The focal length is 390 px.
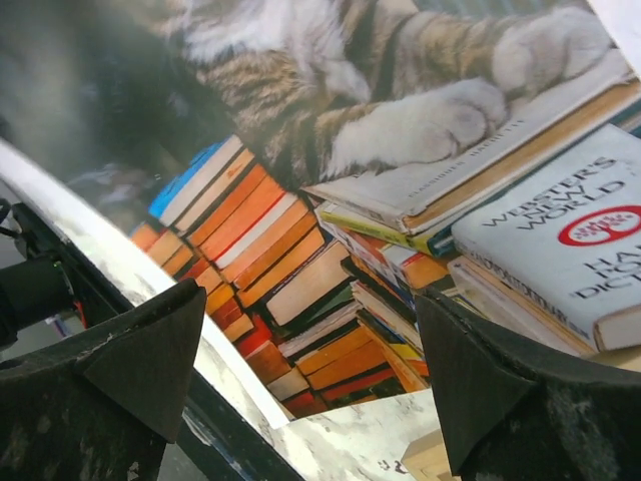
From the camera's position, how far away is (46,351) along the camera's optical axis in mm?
84

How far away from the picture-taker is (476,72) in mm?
153

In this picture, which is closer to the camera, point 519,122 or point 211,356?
point 519,122

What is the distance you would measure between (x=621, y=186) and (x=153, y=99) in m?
0.259

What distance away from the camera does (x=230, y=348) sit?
306mm

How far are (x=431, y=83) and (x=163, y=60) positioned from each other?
0.555 feet

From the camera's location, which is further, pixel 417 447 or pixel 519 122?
pixel 417 447

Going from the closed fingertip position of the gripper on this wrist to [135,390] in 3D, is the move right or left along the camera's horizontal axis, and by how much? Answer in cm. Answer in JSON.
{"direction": "left", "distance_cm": 4.2}

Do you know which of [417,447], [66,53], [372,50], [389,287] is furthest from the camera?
[66,53]

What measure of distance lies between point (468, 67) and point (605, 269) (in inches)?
3.80

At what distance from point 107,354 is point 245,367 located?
0.752 feet

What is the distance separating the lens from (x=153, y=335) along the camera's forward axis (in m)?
0.110

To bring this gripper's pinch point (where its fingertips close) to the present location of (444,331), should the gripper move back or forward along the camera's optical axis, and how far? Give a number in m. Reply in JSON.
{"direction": "back", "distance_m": 0.034}

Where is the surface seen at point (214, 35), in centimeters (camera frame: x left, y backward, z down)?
(6.0, -21.4, -11.4)

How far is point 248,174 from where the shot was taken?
9.21 inches

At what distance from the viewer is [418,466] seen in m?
0.229

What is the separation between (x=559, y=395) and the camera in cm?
6.0

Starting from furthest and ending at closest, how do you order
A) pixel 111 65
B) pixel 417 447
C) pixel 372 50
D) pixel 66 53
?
pixel 66 53
pixel 111 65
pixel 417 447
pixel 372 50

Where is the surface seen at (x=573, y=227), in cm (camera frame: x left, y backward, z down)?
(-9.9, -15.4, -0.6)

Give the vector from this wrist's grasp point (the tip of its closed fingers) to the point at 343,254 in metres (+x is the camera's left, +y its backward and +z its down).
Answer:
(-0.016, -0.068, -0.014)

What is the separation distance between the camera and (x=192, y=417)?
37.7cm

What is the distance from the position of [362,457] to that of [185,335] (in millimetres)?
192

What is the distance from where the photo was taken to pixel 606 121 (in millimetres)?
137

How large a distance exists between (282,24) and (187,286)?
0.134 metres

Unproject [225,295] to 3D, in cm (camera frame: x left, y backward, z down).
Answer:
(7.1, -28.5, 3.8)

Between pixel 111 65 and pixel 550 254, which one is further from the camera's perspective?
pixel 111 65

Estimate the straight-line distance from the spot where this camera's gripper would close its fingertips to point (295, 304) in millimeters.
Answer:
103
